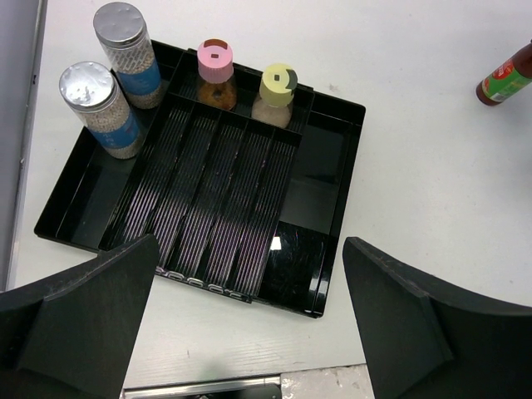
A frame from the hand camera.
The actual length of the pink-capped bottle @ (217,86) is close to 9.7 cm.
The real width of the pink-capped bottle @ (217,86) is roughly 4.6 cm.
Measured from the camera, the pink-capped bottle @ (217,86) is 45.5 cm away.
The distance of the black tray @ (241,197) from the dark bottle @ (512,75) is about 48.0 cm.
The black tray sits 47.6 cm from the camera.
